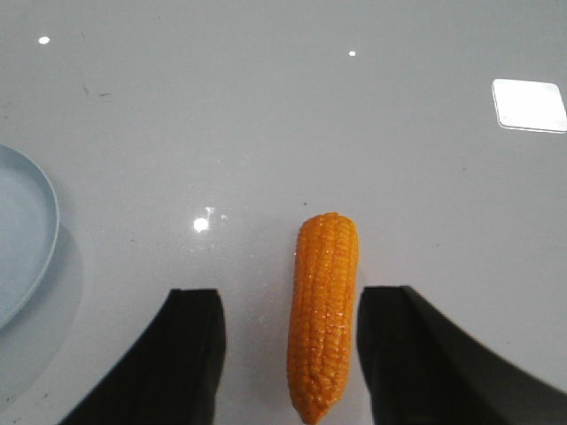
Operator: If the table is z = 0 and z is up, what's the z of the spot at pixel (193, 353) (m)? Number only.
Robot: 0.218
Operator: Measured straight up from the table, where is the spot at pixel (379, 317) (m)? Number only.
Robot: 0.210
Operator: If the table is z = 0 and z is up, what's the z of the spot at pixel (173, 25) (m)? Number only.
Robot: 0.000
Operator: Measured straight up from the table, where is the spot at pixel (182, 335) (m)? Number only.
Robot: 0.215
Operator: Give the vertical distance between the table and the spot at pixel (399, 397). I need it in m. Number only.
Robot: 0.220
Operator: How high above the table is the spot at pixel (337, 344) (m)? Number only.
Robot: 0.041
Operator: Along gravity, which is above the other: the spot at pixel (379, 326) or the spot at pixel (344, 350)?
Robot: spot at pixel (379, 326)
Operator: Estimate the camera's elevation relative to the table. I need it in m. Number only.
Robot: 0.303
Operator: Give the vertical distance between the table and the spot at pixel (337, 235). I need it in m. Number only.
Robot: 0.044
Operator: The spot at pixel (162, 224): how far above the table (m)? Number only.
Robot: 0.000
